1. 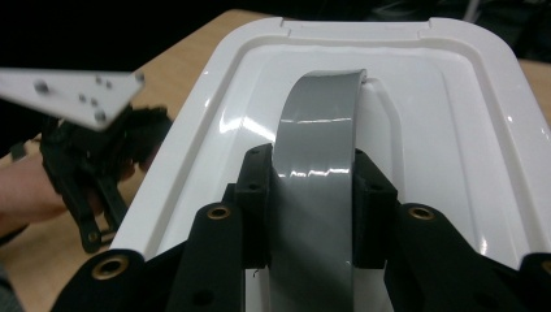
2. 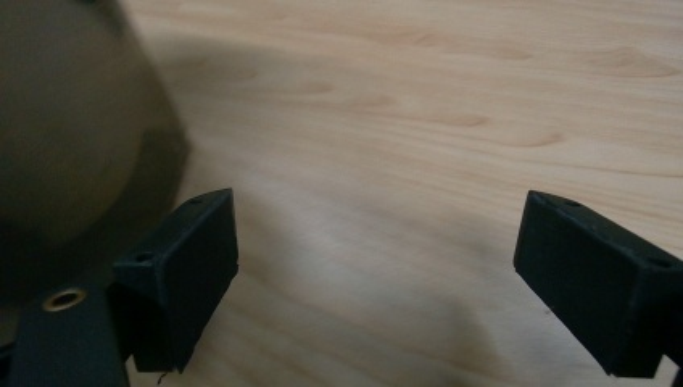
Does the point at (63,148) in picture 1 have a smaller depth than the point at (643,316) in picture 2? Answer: Nope
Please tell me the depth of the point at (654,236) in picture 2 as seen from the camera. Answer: 12.6 centimeters
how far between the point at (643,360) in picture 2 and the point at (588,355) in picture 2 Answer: 5.0 centimeters
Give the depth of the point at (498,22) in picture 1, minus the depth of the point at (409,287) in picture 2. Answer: 143.6 centimeters
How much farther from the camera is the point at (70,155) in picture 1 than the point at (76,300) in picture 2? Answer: 13.9 centimeters
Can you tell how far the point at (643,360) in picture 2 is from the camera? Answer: 6.5 centimeters
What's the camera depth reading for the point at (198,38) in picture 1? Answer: 61.1 centimeters
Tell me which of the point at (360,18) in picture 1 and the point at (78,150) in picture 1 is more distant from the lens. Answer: The point at (360,18) in picture 1
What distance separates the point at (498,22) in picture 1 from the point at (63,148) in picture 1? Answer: 208.4 centimeters
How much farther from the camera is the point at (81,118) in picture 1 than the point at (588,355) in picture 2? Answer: 6.4 centimeters
